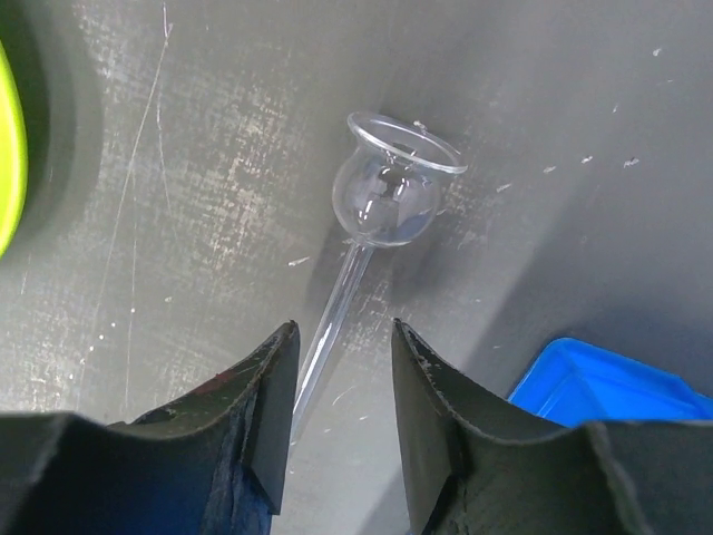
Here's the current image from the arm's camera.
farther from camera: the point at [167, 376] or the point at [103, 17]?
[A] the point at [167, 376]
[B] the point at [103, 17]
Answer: [A]
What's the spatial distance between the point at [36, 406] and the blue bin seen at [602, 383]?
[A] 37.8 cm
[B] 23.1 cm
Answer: [B]
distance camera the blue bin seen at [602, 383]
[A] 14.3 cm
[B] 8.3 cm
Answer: [A]
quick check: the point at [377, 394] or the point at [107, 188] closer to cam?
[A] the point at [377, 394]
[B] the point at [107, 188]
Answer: [B]
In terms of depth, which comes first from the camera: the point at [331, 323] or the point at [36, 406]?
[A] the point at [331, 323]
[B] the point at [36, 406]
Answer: [A]
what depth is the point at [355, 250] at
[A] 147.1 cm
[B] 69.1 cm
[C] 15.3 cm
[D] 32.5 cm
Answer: [C]
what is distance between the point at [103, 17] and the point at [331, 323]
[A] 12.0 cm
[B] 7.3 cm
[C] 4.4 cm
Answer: [A]
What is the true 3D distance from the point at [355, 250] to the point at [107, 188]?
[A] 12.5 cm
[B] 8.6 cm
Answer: [B]
